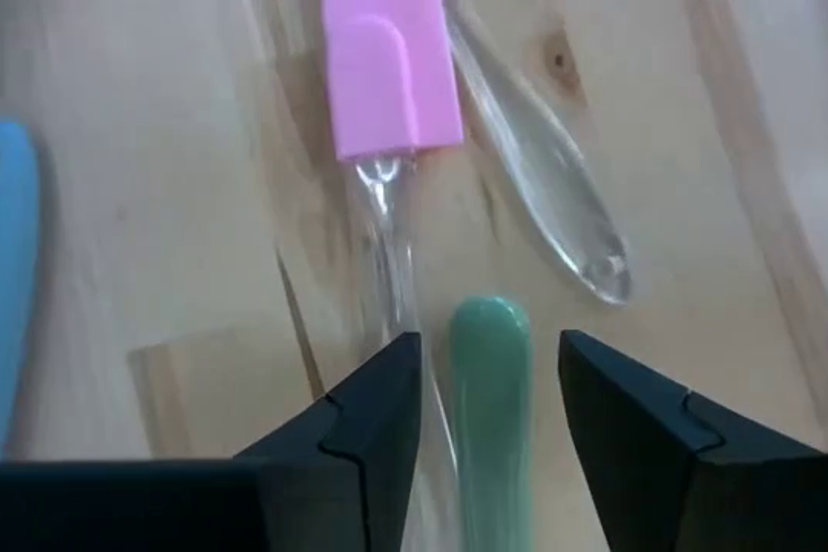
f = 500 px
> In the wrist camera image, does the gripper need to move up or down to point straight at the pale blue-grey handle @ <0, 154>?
up
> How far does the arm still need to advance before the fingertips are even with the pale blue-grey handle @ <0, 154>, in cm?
2.7
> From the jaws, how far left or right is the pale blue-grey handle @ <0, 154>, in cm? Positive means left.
+12.1
